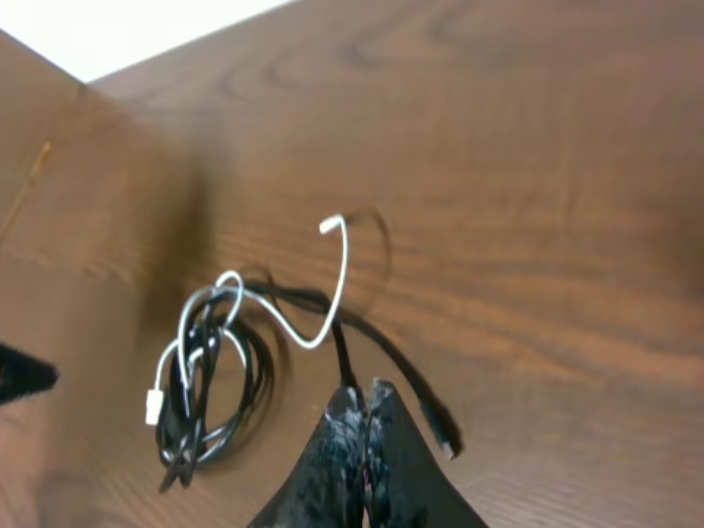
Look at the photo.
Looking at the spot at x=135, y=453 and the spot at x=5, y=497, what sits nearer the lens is the spot at x=135, y=453.
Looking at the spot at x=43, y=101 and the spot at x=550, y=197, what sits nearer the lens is the spot at x=550, y=197.
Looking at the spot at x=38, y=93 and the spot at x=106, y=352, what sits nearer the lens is the spot at x=106, y=352.
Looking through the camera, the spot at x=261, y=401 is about 33.7 cm away.
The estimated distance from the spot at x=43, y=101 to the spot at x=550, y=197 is 92.8 cm.
